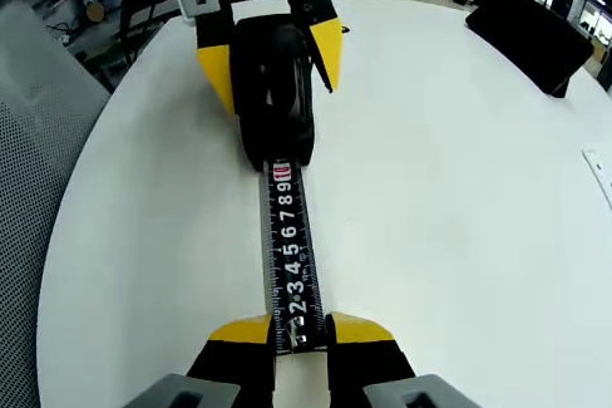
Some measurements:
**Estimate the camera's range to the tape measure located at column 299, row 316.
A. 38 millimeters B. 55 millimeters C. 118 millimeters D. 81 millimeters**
C

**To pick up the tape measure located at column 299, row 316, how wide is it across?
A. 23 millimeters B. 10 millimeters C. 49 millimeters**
A

